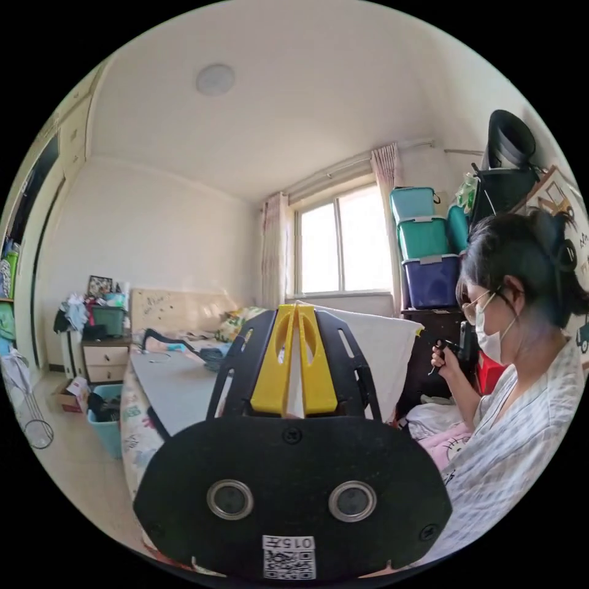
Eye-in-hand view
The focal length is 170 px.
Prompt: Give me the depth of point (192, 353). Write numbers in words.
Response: One hundred twenty-three centimetres.

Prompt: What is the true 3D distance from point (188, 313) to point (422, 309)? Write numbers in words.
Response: Two hundred fifty-five centimetres.

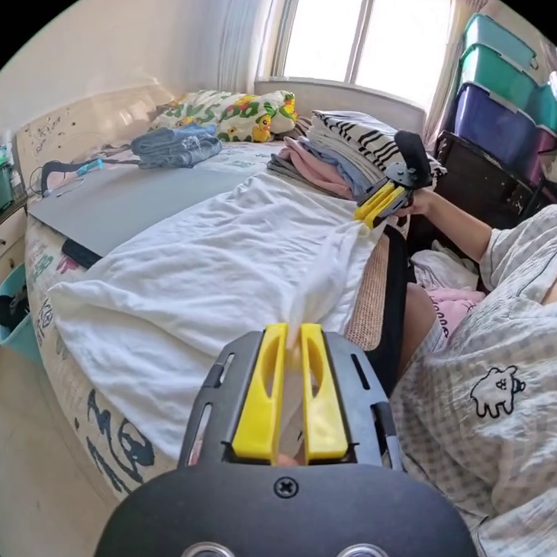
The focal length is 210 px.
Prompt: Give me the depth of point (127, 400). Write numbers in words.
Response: Thirteen centimetres.

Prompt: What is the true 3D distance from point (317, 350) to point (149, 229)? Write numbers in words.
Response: Thirty-five centimetres.

